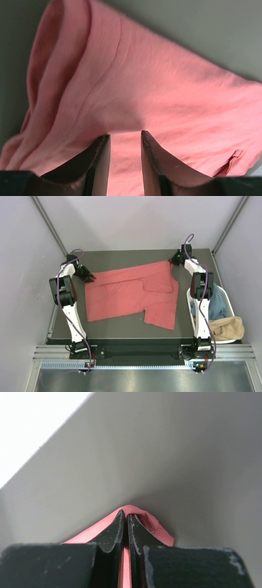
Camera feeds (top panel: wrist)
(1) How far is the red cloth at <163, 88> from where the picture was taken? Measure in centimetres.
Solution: 14.0 cm
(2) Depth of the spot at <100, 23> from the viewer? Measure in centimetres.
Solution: 9.2 cm
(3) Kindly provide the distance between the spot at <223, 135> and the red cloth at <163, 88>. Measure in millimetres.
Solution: 156 mm
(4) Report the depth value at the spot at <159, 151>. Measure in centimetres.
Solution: 10.2 cm
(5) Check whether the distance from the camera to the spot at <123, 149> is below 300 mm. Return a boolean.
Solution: true
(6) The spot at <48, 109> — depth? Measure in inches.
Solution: 4.1 in
